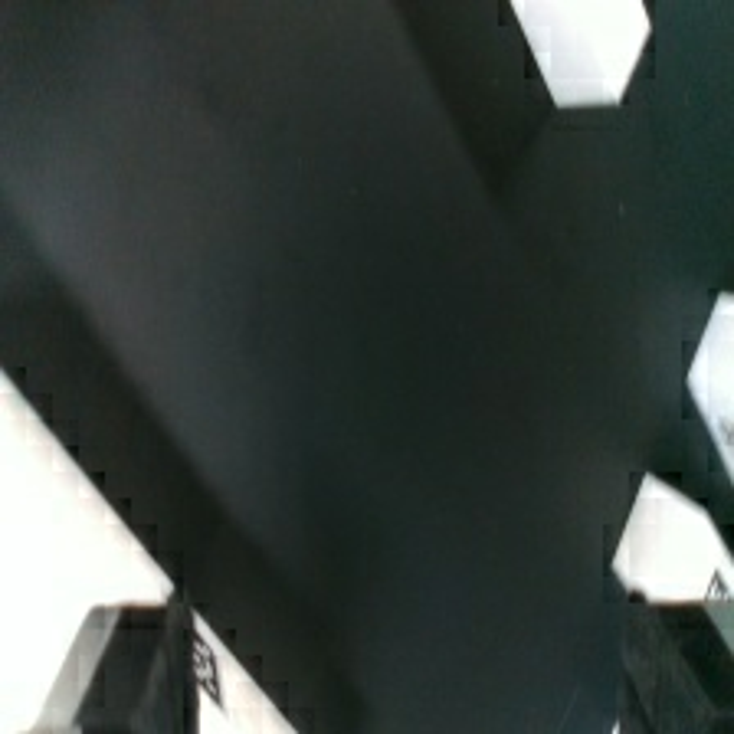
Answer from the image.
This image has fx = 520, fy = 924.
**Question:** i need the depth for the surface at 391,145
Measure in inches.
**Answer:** The surface at 391,145 sits about 7 in away.

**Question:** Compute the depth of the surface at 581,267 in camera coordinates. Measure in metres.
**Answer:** 0.22 m.

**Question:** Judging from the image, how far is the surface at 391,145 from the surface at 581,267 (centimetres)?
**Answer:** It's about 10 cm.

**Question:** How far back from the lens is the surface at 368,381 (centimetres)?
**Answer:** Depth: 19 cm.

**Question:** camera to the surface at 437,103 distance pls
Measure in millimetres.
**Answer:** Roughly 187 mm from the viewpoint.

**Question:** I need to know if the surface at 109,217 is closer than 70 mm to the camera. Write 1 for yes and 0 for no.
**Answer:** 0

